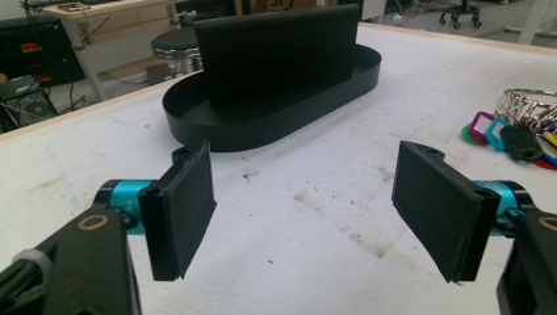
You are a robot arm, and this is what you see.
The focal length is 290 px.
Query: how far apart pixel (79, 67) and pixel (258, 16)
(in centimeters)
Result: They're about 250.4 centimetres apart.
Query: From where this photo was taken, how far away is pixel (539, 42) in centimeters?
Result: Approximately 231.1 centimetres.
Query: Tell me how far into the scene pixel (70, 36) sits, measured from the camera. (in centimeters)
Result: About 144.5 centimetres.
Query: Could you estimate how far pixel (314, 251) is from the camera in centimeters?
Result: Close to 18.0 centimetres.
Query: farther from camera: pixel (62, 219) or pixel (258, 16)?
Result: Farther: pixel (258, 16)
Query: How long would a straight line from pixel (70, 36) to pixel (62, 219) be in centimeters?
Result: ~166.6 centimetres
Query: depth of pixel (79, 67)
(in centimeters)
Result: Maybe 220.6 centimetres.
